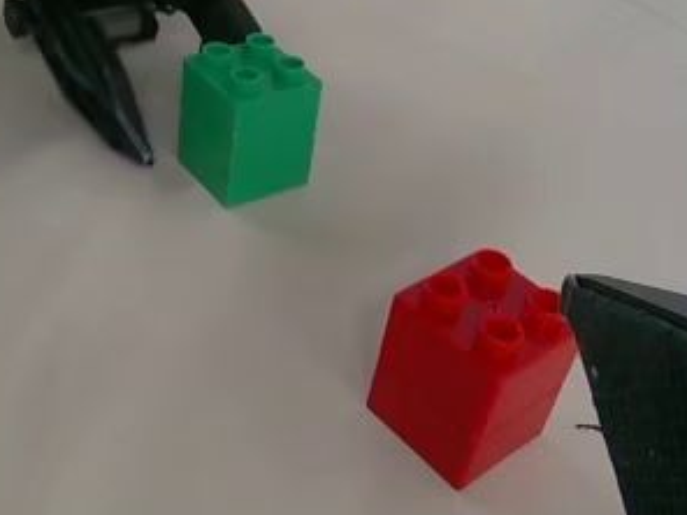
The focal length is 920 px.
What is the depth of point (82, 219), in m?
0.283
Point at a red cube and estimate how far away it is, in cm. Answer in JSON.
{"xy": [474, 363], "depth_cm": 19.3}
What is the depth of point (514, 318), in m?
0.203
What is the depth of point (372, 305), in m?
0.261
